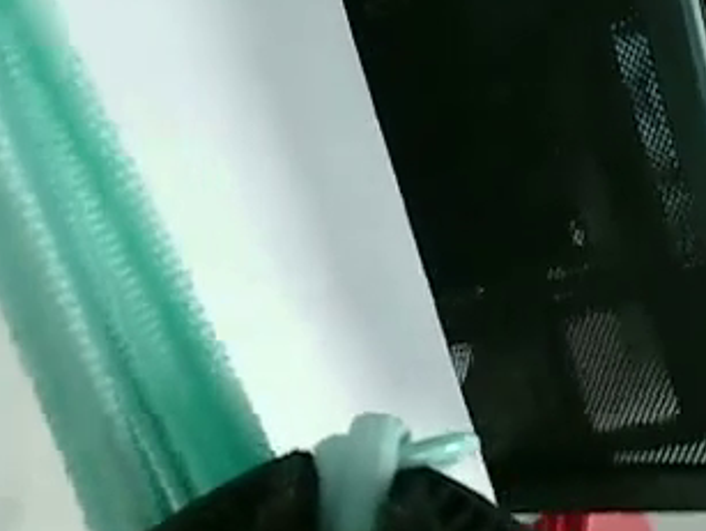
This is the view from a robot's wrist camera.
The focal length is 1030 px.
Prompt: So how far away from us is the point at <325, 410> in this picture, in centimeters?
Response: 43.1 centimeters

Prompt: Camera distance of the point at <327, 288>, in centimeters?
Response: 45.2 centimeters

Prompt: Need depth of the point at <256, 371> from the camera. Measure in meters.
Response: 0.399 meters

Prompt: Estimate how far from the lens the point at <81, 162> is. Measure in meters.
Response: 0.132 meters

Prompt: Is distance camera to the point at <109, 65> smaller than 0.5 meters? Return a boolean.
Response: True

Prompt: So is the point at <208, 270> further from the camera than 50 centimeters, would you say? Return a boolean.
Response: False

